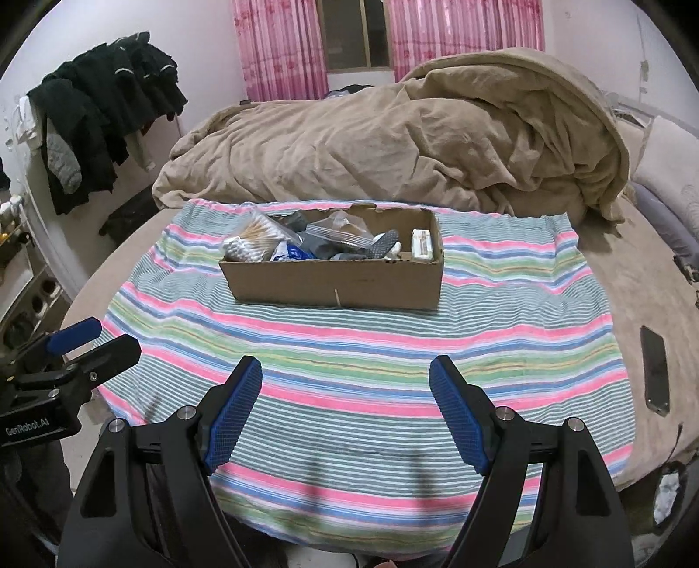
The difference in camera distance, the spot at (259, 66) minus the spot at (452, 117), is 163.5cm.
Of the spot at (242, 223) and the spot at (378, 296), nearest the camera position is the spot at (378, 296).
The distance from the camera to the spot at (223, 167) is 56.5cm.
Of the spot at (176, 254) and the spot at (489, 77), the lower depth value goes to the spot at (489, 77).
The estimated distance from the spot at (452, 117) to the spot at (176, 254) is 57.7cm.
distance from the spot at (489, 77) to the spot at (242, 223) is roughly 53.0cm
